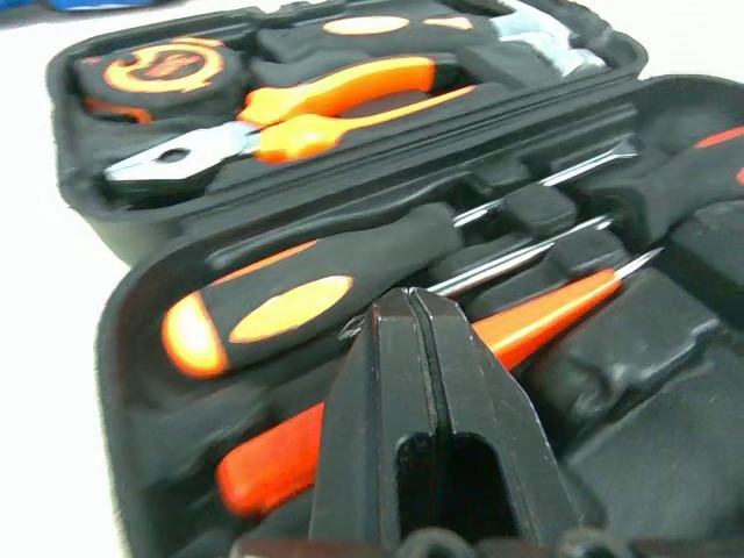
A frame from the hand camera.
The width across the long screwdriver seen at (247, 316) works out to 2.3cm.
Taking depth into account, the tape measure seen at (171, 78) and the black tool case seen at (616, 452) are 19.0cm apart.
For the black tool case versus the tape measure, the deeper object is the tape measure.
